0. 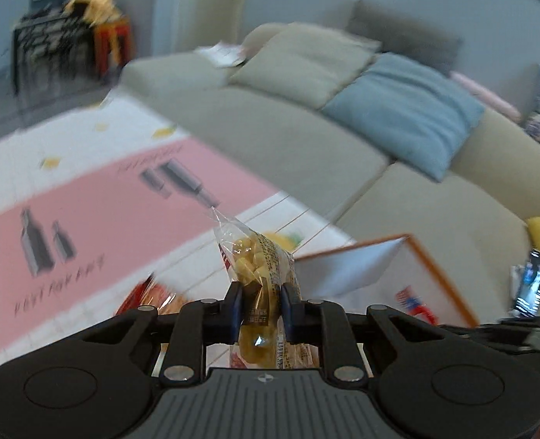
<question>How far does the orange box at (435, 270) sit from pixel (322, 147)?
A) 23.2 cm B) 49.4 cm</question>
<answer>B)</answer>
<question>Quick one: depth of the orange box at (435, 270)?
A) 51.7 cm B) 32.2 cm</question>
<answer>B)</answer>
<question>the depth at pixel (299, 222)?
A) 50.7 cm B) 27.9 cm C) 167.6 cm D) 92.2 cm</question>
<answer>A)</answer>
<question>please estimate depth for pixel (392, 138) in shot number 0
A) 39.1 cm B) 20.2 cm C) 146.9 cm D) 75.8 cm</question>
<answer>D)</answer>
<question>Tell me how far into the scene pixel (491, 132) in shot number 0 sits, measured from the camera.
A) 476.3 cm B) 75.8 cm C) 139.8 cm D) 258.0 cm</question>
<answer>B)</answer>
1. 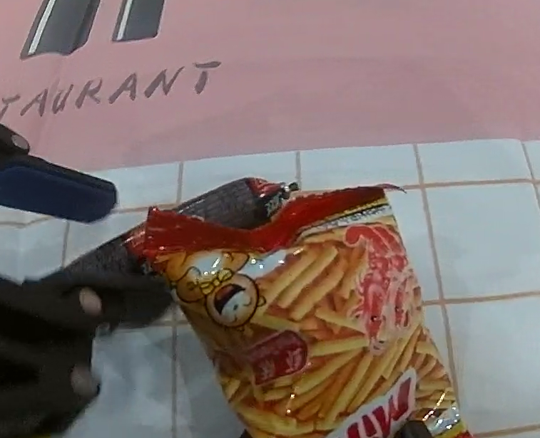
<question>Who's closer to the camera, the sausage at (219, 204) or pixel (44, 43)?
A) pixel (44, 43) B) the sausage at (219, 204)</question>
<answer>B)</answer>
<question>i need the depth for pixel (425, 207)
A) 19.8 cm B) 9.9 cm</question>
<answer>A)</answer>
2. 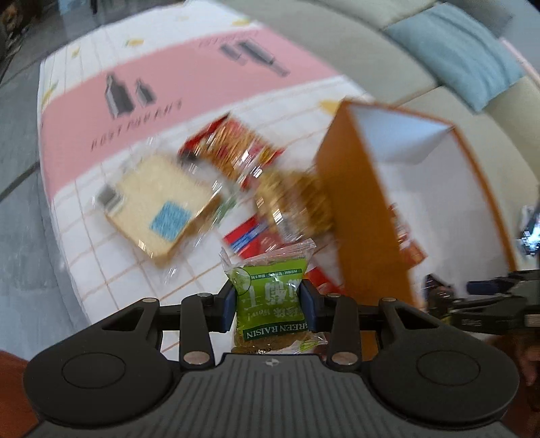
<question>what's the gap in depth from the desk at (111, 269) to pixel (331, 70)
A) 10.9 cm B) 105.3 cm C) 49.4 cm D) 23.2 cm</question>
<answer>D)</answer>
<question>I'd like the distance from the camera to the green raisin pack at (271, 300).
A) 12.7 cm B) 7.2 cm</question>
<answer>A)</answer>
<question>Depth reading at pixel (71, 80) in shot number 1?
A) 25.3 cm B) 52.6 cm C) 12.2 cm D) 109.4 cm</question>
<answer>A)</answer>
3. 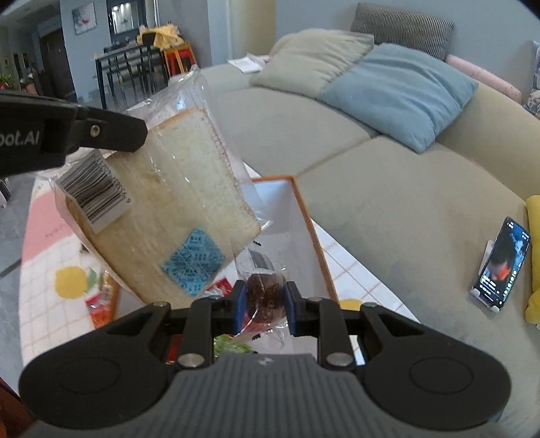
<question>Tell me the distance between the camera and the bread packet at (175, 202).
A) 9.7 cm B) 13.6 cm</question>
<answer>B)</answer>
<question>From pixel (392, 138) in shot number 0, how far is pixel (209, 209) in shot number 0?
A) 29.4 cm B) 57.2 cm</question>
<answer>B)</answer>
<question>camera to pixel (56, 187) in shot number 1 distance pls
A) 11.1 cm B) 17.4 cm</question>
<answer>B)</answer>
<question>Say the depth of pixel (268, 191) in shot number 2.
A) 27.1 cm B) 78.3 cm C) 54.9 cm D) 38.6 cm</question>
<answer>A)</answer>
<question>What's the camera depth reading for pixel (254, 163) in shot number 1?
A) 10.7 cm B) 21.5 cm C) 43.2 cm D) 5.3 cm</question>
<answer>B)</answer>
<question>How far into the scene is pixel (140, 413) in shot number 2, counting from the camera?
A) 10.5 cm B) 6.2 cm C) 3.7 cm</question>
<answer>C)</answer>
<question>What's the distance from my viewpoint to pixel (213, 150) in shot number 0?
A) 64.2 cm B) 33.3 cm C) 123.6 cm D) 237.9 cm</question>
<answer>A)</answer>
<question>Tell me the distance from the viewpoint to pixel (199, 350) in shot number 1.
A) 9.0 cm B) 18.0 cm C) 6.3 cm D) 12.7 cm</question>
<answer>B)</answer>
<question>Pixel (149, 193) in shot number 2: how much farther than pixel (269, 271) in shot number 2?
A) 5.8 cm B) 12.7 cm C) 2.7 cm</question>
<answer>B)</answer>
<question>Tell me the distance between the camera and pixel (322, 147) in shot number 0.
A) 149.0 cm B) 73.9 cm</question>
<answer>B)</answer>
